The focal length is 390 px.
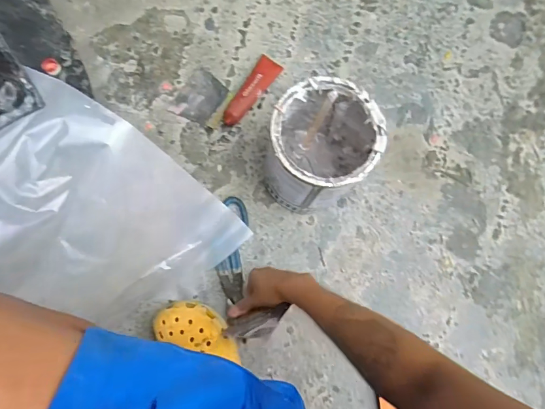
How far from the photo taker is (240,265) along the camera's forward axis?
707 millimetres

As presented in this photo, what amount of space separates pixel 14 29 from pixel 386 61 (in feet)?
2.10

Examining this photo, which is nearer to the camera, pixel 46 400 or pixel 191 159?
pixel 46 400

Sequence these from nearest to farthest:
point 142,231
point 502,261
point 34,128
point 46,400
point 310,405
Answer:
point 46,400 → point 34,128 → point 142,231 → point 310,405 → point 502,261

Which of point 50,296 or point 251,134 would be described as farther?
point 251,134

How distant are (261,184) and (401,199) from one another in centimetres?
27.0

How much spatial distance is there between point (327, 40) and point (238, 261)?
0.48 m

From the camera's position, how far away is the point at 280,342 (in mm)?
693

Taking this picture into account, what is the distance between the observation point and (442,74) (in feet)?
2.61

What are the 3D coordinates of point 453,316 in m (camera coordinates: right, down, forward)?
(0.334, 0.207, 0.724)

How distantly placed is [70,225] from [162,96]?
1.119 ft

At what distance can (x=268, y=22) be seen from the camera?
79.5 cm

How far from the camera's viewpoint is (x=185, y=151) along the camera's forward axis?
738mm

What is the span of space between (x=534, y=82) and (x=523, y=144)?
137 millimetres

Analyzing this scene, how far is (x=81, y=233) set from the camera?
52.1cm

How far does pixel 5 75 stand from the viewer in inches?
18.51

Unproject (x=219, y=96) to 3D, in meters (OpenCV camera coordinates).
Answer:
(-0.102, -0.209, 0.757)

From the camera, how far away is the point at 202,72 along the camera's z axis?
76.7 cm

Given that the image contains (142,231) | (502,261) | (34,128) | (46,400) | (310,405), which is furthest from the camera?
(502,261)

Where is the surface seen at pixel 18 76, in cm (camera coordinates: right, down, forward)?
(-31.0, -15.6, 47.6)

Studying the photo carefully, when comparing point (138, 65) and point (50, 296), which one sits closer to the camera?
point (50, 296)

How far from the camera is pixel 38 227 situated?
486 mm

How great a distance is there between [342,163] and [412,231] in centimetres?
18.5
